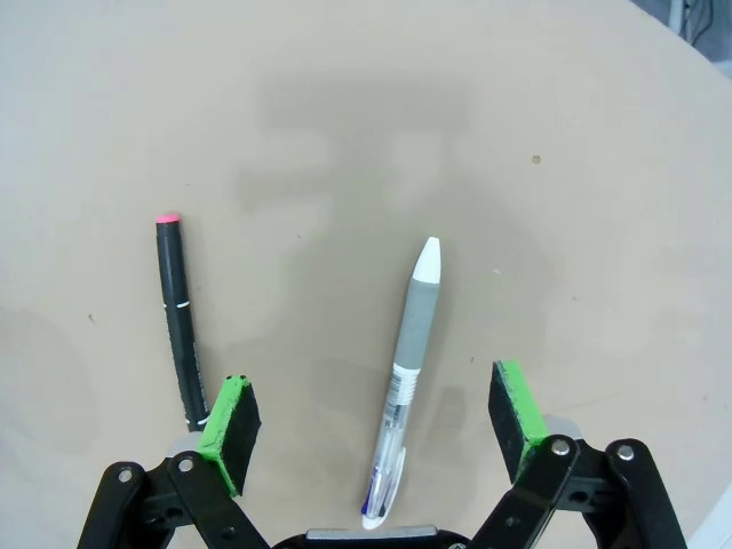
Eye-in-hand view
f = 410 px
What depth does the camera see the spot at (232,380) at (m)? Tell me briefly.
The estimated depth of the spot at (232,380) from the camera is 0.126 meters.
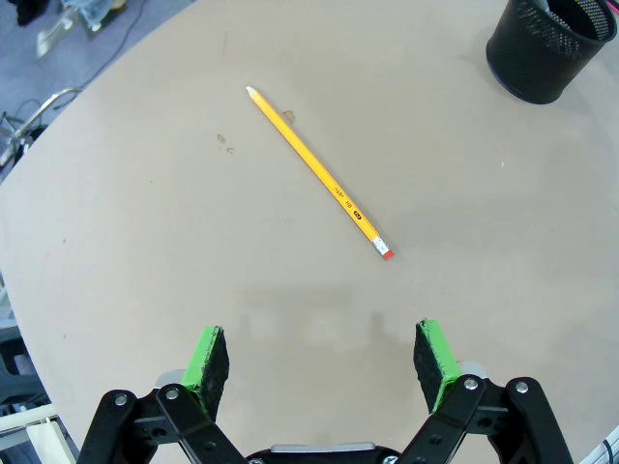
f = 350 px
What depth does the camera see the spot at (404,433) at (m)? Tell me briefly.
The estimated depth of the spot at (404,433) from the camera is 0.224 meters.
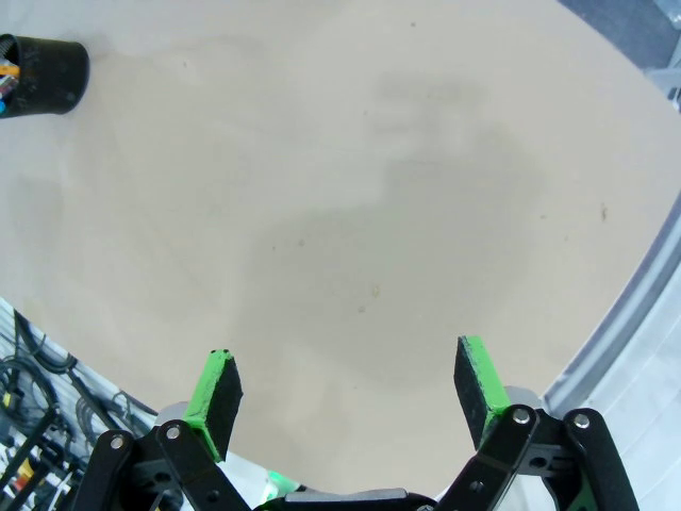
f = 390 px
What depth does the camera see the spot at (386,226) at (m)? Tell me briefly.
The estimated depth of the spot at (386,226) from the camera is 0.325 meters.
